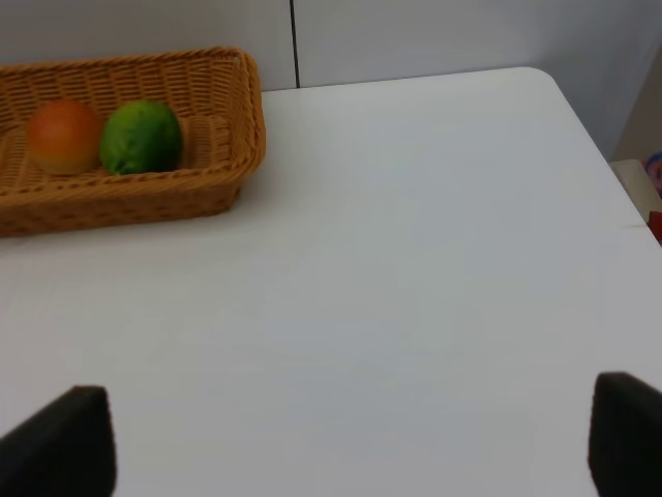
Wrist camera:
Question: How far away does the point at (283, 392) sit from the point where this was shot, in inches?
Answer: 15.9

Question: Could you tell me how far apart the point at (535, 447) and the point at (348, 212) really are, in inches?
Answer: 9.3

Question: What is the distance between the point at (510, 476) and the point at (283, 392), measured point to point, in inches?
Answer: 5.7

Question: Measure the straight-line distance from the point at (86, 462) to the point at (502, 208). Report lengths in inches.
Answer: 17.9

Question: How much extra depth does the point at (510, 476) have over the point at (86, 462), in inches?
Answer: 9.9

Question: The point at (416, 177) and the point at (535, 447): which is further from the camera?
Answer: point at (416, 177)

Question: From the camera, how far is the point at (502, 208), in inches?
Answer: 20.4

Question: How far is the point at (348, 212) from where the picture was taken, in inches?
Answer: 20.5

